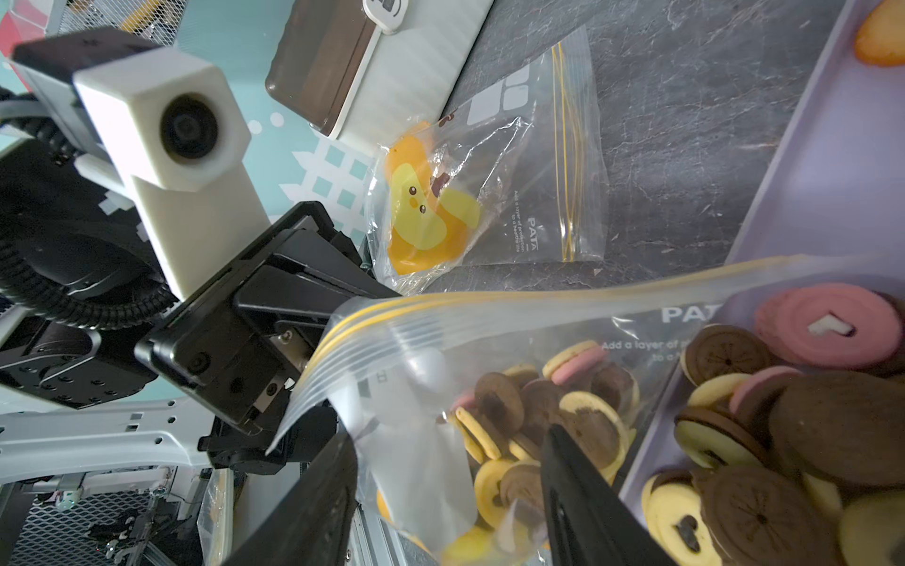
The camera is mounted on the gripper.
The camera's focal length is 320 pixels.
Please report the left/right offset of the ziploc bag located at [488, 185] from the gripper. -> Right by 3.5 cm.
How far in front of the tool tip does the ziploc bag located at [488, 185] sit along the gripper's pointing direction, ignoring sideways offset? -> ~20.9 cm.
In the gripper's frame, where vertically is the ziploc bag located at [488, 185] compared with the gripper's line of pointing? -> Up by 3.0 cm.
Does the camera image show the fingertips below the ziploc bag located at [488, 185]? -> Yes.
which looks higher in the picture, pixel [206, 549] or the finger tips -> The finger tips.
